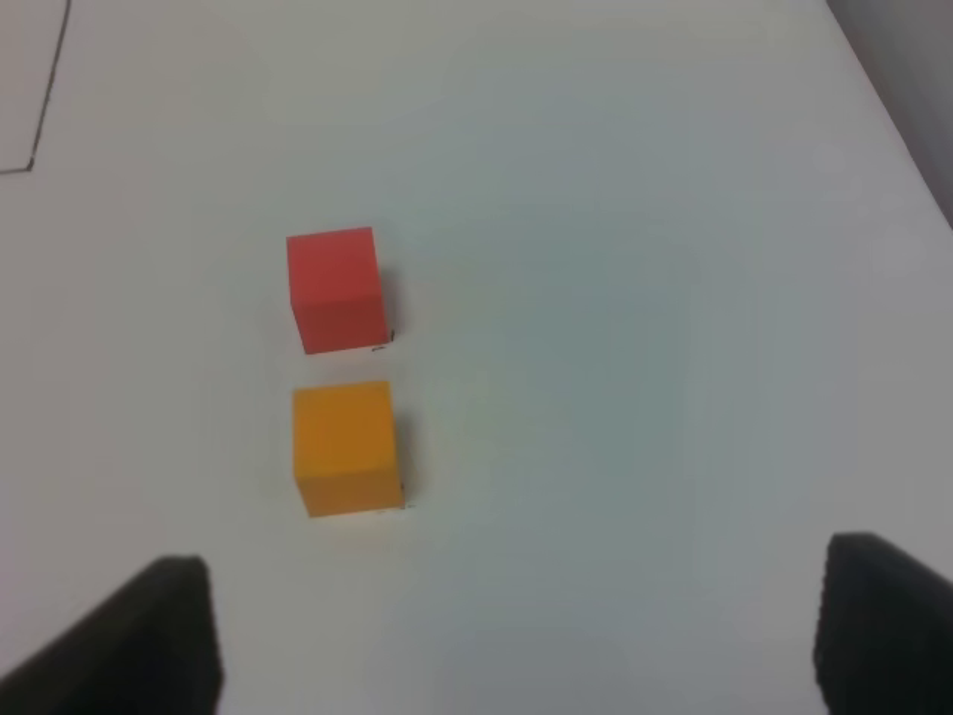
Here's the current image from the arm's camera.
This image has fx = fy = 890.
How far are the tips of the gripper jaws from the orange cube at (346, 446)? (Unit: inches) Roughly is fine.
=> 9 in
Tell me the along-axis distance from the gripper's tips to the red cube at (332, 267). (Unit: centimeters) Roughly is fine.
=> 29 cm
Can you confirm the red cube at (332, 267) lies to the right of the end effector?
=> No
